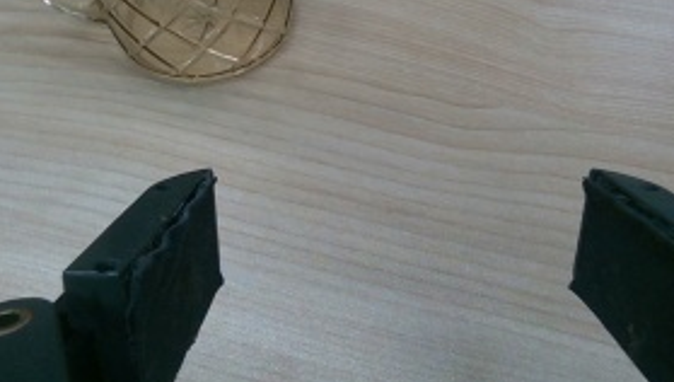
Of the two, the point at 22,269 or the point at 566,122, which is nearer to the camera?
the point at 22,269

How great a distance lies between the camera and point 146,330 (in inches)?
2.73

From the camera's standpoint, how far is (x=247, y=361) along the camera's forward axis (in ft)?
0.462

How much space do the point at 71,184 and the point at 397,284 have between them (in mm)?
108

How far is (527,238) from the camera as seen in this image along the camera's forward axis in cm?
15.7

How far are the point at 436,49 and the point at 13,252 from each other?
15.8cm

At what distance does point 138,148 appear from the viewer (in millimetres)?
177

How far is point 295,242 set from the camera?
158 mm

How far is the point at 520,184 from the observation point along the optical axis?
16.7cm

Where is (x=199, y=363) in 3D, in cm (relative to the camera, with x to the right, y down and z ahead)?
(-3.6, 4.5, 14.1)

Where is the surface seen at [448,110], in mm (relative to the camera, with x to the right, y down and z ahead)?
(40, -29, 184)

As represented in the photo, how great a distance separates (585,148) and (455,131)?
0.044 meters

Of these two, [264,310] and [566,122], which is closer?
[264,310]

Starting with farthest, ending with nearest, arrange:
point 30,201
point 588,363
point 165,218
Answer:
point 30,201, point 588,363, point 165,218

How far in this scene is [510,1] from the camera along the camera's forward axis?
0.213 meters

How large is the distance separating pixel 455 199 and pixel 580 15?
10.7cm

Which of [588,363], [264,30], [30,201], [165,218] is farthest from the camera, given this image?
[264,30]

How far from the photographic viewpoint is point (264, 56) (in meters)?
0.195

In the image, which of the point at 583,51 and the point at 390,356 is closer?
the point at 390,356

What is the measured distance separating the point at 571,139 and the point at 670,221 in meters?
0.110

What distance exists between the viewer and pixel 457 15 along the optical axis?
0.209 metres

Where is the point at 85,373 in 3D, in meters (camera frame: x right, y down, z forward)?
(-0.031, 0.023, 0.067)

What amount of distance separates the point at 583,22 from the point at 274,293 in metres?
0.162
